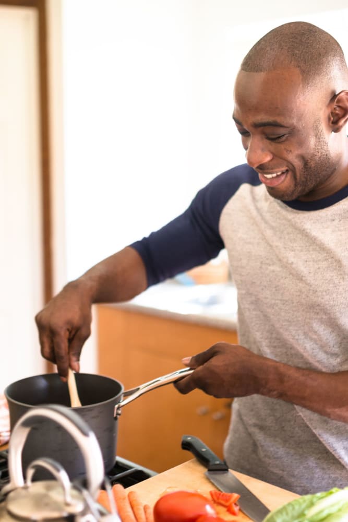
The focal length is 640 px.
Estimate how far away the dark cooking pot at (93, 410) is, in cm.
91.2
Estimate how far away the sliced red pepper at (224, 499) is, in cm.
91.9
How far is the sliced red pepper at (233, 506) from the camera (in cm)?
90.1
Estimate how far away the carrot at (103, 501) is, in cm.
85.4
